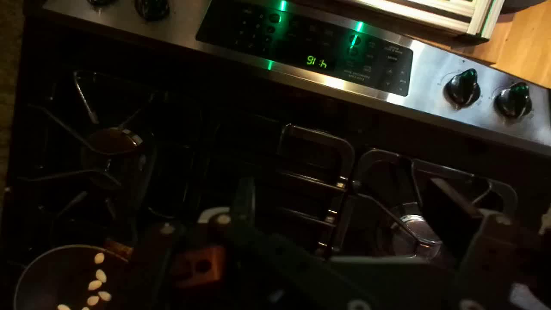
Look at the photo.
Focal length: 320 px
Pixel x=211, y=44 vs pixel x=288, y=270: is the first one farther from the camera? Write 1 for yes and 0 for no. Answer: 1
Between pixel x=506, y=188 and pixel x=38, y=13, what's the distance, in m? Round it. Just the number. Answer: 0.67
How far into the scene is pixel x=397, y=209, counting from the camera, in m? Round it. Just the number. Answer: 0.45
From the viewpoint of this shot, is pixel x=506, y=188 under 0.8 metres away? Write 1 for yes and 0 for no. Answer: 1
